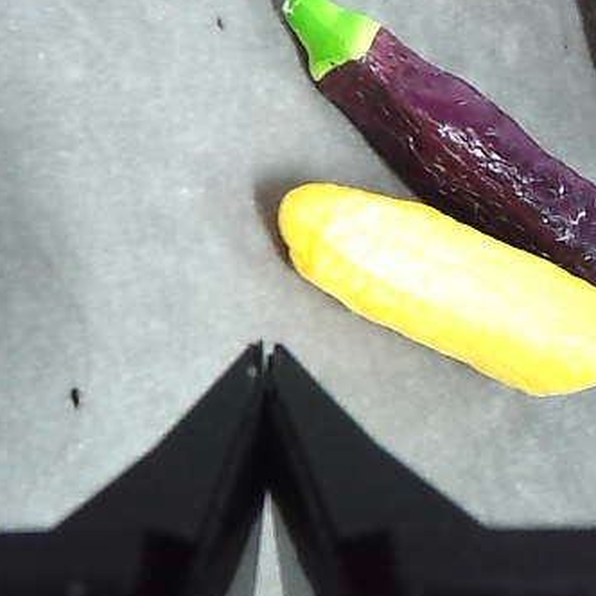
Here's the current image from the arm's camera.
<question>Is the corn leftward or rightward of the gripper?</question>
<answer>right</answer>
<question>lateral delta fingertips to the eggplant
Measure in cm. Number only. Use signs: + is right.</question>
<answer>6.4</answer>
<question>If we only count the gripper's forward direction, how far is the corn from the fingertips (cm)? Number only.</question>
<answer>10.1</answer>
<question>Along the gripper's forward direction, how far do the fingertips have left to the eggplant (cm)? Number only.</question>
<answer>14.2</answer>
